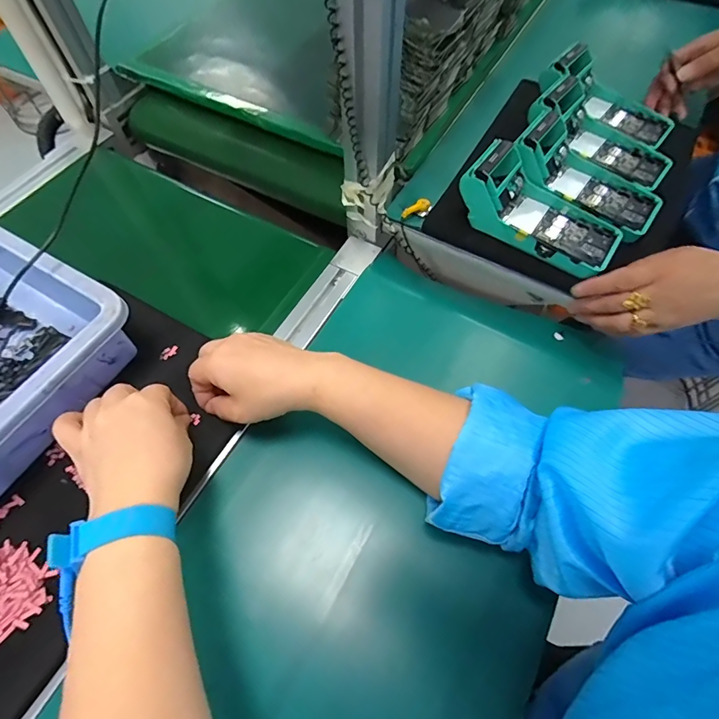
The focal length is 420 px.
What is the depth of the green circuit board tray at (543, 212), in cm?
45.7
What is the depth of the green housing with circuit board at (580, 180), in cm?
49.7
